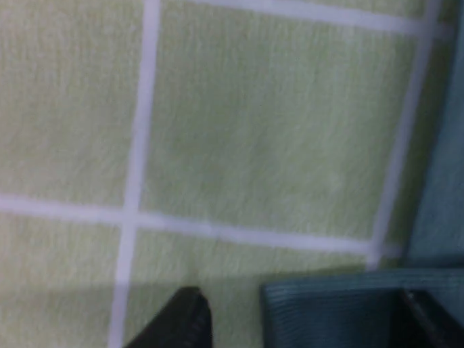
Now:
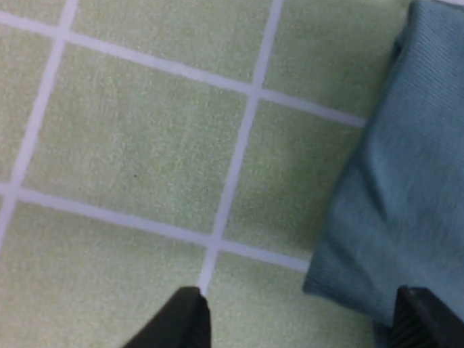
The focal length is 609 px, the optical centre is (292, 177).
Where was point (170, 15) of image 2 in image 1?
out of view
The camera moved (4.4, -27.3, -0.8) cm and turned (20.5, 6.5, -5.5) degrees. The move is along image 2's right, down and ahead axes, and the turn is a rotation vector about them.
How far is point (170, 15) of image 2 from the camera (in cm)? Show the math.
Same point in image 1: out of view, so can't triangulate
Estimated depth ≈ 15.2 cm
